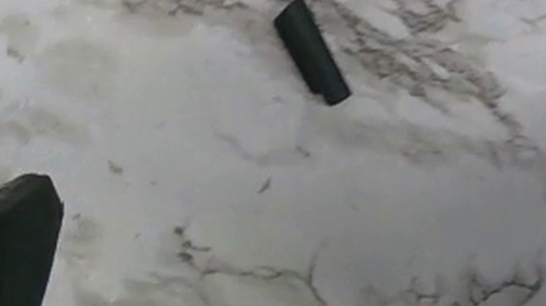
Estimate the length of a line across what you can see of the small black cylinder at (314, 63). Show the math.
Real size ≈ 4.1 cm
Opposite edges: (286, 6), (335, 104)
Apparent size = √((335 - 286)² + (104 - 6)²) = 110 px
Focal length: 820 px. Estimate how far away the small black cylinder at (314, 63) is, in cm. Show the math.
Depth = focal length × real size / apparent size = 820 × 4.1 / 110 = 30.6 cm
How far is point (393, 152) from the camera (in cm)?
31.8
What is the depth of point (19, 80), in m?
0.29
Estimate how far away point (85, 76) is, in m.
0.29
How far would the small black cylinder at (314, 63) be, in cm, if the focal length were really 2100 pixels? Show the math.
Depth = focal length × real size / apparent size = 2100 × 4.1 / 110 = 78.3 cm
